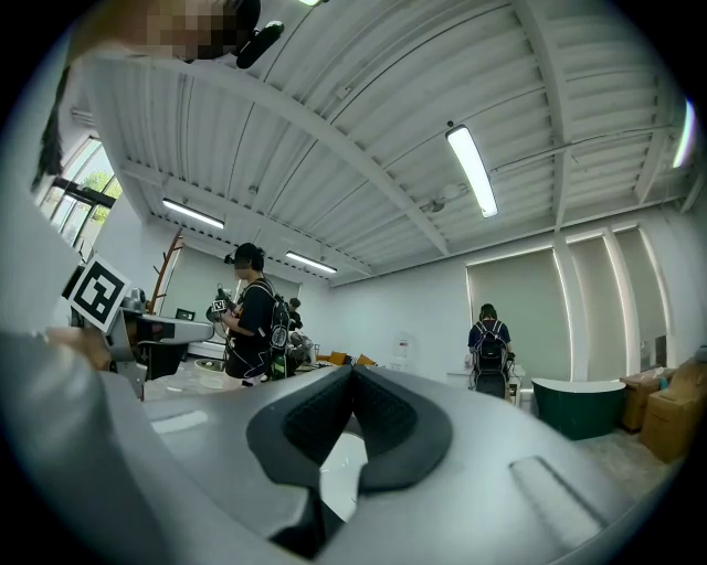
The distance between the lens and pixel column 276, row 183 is 1.92 meters.
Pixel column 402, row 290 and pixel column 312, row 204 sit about 2.51 meters from each other.
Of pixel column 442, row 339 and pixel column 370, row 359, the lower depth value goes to pixel column 442, row 339.
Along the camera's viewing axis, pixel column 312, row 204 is 2.29 meters out.
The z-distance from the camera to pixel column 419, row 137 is 1.23 meters.
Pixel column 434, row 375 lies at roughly 2.51 meters from the camera.
